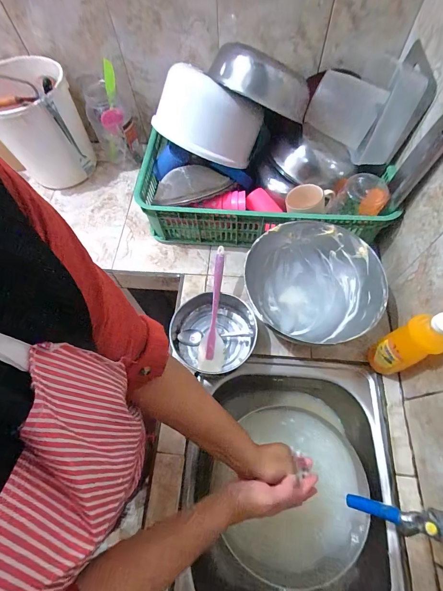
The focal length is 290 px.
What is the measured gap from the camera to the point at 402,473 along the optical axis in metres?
0.54

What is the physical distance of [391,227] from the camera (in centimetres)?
64.1

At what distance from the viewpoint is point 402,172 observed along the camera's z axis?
0.62 m

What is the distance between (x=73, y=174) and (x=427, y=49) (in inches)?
35.22

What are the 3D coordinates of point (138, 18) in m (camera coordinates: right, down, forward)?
(-0.198, -0.660, 0.691)

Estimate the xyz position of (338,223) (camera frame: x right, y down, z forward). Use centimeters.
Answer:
(26.2, -16.2, 64.8)

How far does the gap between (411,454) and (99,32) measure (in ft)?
3.82

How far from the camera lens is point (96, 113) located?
2.591 feet

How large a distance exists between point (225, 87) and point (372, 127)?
1.226ft

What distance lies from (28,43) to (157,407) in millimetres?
942

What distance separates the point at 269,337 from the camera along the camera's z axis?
661 mm

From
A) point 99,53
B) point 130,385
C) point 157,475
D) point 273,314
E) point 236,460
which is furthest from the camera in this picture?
point 99,53

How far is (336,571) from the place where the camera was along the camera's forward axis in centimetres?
47.8

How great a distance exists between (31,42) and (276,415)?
1.08 m

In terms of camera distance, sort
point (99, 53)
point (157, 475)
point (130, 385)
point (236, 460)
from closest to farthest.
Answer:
1. point (130, 385)
2. point (236, 460)
3. point (157, 475)
4. point (99, 53)

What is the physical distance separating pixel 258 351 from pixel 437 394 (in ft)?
1.07

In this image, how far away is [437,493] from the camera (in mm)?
477

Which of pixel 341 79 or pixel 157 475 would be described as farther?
pixel 341 79

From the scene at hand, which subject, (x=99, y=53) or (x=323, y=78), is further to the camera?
(x=99, y=53)

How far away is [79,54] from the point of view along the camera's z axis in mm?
745

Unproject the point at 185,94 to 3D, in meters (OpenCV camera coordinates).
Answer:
(-0.088, -0.492, 0.709)

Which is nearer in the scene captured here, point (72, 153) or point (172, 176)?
point (172, 176)

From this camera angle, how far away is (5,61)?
746 millimetres
